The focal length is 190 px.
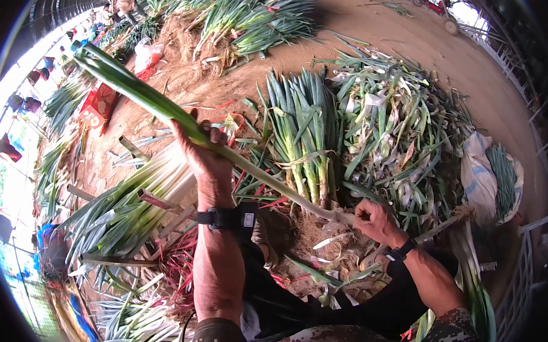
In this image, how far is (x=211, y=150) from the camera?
335 mm

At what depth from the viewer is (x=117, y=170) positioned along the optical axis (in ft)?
3.34

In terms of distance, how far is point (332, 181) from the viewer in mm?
806

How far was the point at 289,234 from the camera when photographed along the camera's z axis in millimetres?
817

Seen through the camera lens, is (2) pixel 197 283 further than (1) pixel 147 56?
No

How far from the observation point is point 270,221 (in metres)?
0.87

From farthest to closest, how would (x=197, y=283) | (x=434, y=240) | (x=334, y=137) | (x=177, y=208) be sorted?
(x=334, y=137), (x=177, y=208), (x=434, y=240), (x=197, y=283)

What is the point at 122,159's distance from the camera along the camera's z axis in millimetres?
1034

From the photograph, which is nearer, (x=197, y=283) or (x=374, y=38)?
(x=197, y=283)

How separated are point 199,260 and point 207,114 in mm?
1001

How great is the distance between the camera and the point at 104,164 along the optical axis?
1.04m

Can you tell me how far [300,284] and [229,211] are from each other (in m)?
0.62

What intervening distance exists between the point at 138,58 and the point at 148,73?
30.4cm

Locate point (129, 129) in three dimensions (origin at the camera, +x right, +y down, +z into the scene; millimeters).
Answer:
(-1103, -308, 1137)

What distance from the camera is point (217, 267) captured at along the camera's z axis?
0.895 ft

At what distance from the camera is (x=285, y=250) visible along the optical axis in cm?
79.6

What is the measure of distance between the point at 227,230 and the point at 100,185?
1382 millimetres

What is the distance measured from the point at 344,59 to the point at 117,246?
1.76 m

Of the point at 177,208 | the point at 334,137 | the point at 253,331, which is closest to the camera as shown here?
the point at 253,331

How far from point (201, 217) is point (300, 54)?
1.44 m

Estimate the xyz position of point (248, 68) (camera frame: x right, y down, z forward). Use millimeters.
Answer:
(-192, -746, 1253)

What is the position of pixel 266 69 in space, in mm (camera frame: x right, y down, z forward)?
(-51, -701, 1191)

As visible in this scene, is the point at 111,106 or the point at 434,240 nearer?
the point at 434,240
